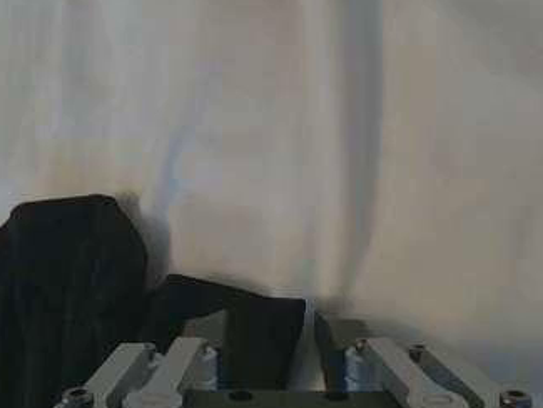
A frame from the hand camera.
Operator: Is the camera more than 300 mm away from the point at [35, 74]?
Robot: Yes
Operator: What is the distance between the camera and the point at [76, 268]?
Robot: Its depth is about 291 mm.
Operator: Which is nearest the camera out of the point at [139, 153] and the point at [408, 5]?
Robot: Closer: the point at [408, 5]
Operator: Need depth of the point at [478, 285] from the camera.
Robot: Around 182 mm.
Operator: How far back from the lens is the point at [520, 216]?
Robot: The camera is 182 mm from the point at [520, 216].
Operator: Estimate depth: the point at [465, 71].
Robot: That's 213 mm.
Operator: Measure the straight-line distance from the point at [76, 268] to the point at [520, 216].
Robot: approx 192 mm
